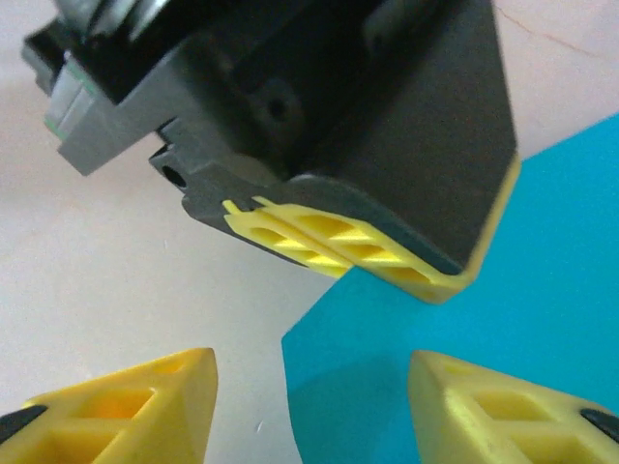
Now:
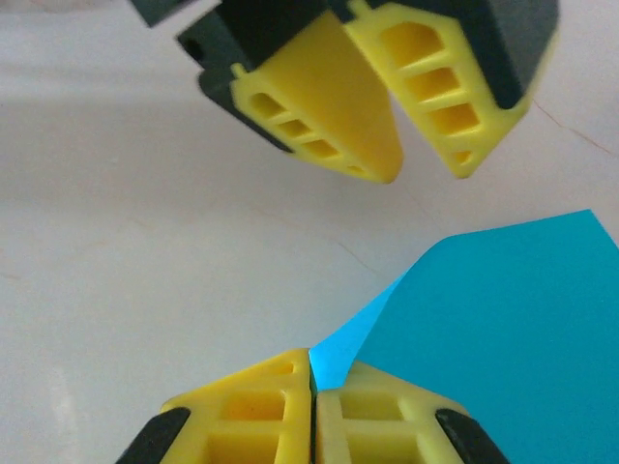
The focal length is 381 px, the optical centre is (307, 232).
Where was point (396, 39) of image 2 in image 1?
moved
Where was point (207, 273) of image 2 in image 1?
[153, 247]
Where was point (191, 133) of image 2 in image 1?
hidden
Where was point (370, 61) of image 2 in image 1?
moved
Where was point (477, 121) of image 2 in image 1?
moved
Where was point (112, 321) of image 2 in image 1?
[57, 312]
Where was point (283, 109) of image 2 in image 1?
moved
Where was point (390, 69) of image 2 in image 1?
moved
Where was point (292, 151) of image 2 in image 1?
moved
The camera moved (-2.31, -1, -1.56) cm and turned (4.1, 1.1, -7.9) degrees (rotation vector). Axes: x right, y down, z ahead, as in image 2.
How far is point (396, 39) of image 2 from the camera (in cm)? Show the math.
Same point in image 1: it moved, so can't triangulate
Depth: about 7.2 cm
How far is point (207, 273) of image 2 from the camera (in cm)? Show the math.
Same point in image 1: (153, 247)
Lens distortion: small
Corrected for the turn = (153, 247) rotated by (-4.1, -1.1, 7.9) degrees = (141, 252)
Disparity in x = 141 - 207 = -66 px
Pixels from centre = 141 - 307 = -166 px
Depth = (focal length * move right - pixels from centre * move ahead) / disparity = (381 * (-2.31) - (-166) * (-1.56)) / (-66) = (-880.11 - 258.96) / (-66) = -1139.07 / (-66) = 17.3 cm
